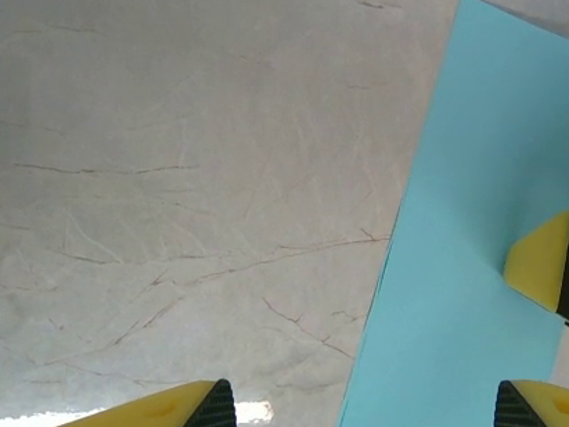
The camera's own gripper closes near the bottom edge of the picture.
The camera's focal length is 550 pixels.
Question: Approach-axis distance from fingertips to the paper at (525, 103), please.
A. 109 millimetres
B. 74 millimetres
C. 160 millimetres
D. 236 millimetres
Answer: C. 160 millimetres

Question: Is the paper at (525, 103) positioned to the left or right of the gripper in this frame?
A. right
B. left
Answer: A. right

